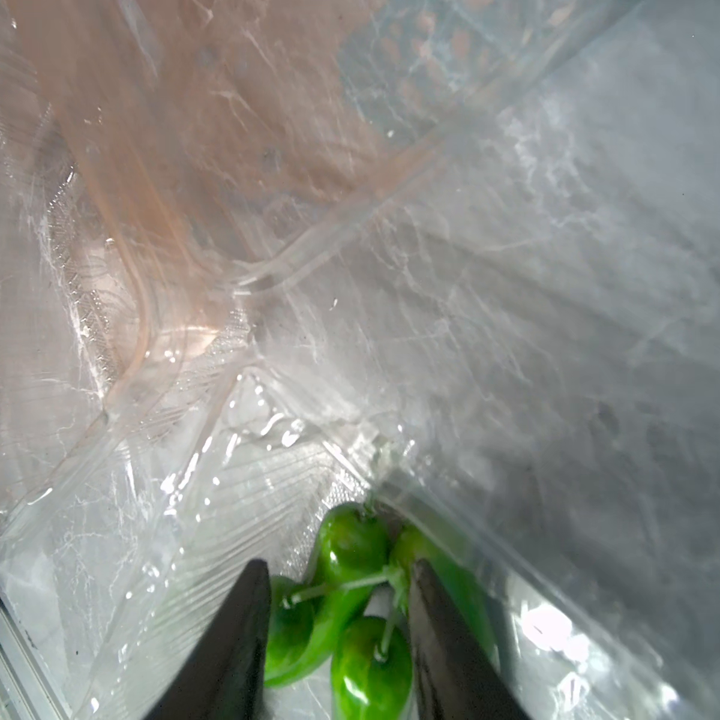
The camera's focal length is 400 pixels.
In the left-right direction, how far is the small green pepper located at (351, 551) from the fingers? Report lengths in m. 0.003 right
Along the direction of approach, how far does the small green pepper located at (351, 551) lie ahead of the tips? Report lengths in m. 0.018
